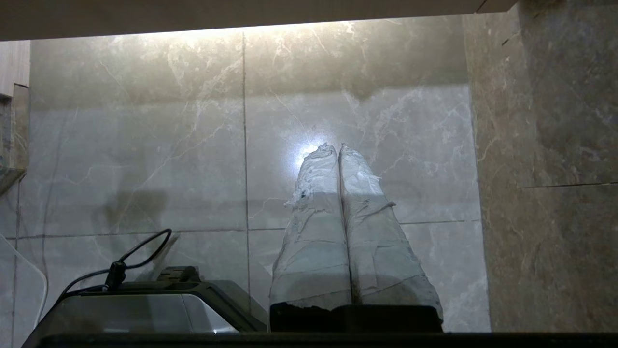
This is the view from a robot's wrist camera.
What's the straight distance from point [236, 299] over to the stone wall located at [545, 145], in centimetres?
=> About 72.8 centimetres.
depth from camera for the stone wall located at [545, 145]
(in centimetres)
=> About 54.1 centimetres.
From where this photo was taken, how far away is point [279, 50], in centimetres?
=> About 82.1 centimetres.
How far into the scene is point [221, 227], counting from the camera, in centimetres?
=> About 78.3 centimetres.
